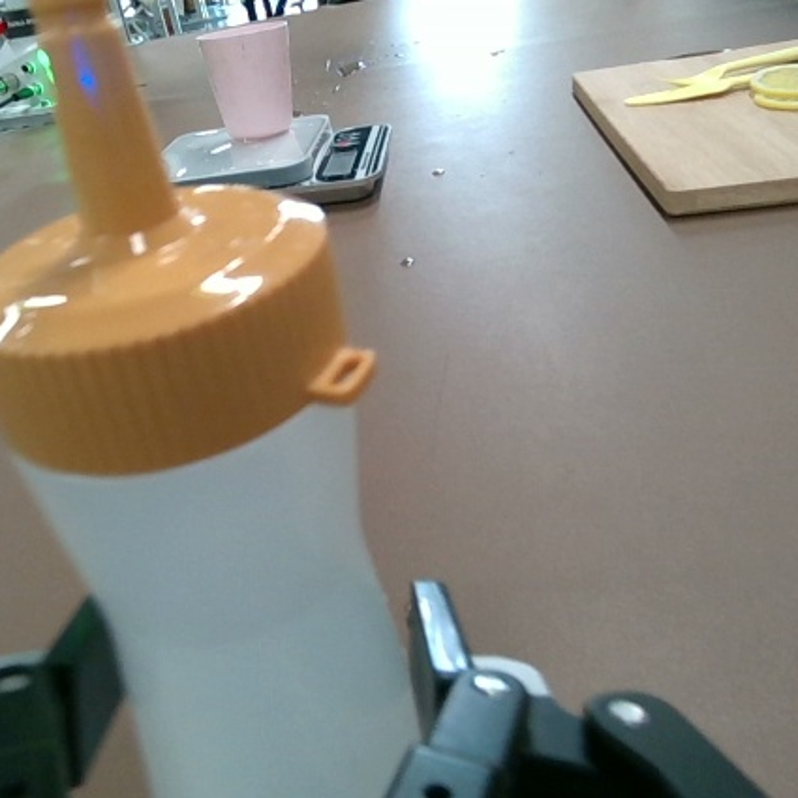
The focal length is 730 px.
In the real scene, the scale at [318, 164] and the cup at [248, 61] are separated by 3.8in, point to point.
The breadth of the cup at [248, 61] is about 2.6in.
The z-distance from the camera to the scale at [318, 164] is 22.9in.
